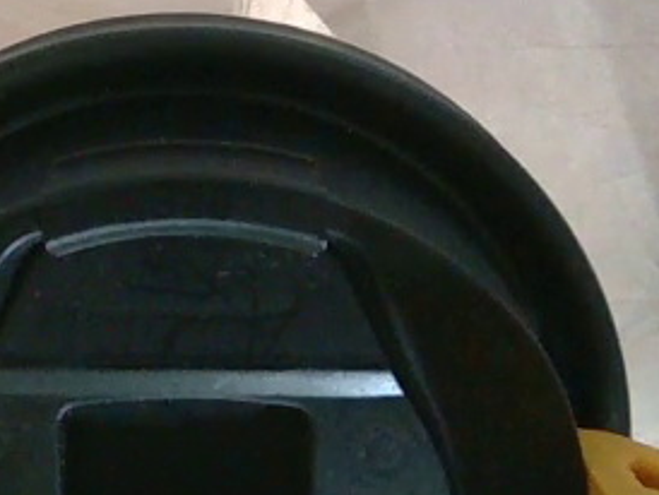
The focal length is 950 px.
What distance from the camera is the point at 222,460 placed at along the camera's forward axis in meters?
0.08

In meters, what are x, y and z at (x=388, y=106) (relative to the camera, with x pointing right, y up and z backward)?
(0.005, 0.013, -0.089)

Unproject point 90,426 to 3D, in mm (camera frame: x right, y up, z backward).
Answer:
(-19, -14, -75)

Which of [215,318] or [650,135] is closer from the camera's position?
[215,318]

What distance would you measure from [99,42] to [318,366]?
0.112 ft

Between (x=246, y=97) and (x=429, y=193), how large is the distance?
19 mm

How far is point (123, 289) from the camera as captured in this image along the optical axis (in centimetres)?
7.3

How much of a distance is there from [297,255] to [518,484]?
1.07 inches

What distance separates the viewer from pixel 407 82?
8.8 centimetres

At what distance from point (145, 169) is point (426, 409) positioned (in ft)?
0.10

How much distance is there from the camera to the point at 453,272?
76 mm

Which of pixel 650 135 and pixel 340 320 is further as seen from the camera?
pixel 650 135

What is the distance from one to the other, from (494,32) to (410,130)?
0.38 metres

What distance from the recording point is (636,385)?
1.436 feet

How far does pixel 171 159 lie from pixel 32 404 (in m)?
0.02

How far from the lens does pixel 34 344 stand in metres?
0.07

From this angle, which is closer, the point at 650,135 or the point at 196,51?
the point at 196,51

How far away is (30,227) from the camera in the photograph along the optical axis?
69 mm

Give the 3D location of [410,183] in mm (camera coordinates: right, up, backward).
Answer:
(7, 6, -87)

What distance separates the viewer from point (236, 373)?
0.08 meters

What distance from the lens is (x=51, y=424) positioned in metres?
0.07
